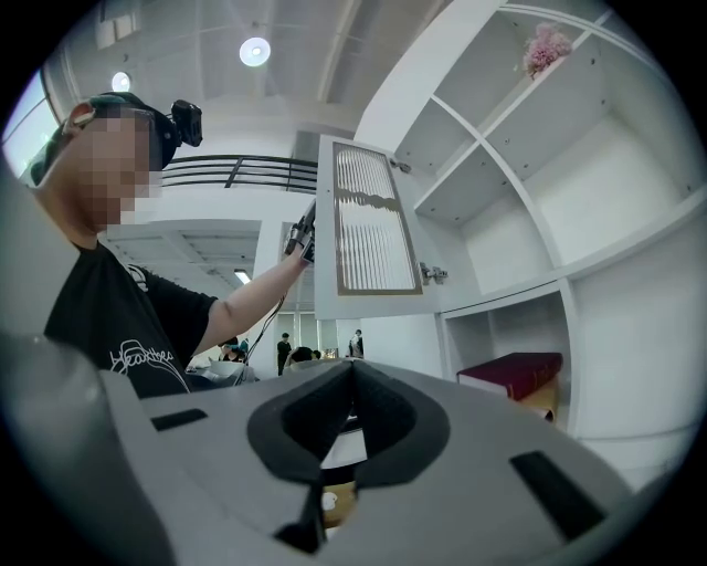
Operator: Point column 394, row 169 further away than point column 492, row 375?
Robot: yes
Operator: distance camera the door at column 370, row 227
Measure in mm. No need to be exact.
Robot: 406 millimetres
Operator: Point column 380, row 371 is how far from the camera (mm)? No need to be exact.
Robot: 89 millimetres
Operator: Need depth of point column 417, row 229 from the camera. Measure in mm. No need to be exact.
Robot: 458 millimetres
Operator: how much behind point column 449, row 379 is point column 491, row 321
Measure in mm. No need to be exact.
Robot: 94 millimetres
